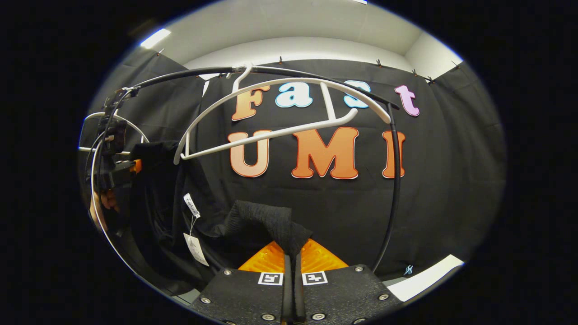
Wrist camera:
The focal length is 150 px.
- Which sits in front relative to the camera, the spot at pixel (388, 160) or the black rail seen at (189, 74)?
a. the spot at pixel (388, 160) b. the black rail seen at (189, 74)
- b.
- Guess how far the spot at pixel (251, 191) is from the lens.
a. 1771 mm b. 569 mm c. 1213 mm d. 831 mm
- d.
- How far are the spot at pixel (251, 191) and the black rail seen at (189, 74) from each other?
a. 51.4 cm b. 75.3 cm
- b.
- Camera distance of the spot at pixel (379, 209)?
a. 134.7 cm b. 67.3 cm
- b.
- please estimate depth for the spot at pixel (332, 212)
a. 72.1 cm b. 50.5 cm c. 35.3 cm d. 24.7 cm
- a.
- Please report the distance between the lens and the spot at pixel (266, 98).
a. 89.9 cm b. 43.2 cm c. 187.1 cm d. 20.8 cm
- a.
